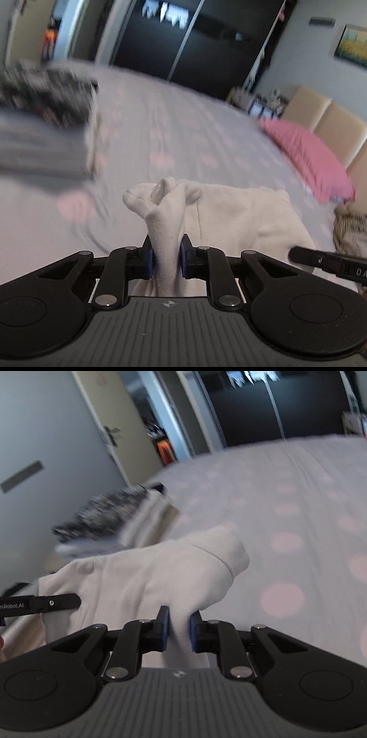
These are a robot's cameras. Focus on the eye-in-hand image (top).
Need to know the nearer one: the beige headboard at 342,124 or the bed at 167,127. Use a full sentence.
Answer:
In the depth comparison of the beige headboard at 342,124 and the bed at 167,127, the closer one is the bed.
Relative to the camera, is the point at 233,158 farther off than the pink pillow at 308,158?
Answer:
no
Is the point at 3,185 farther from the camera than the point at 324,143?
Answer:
no
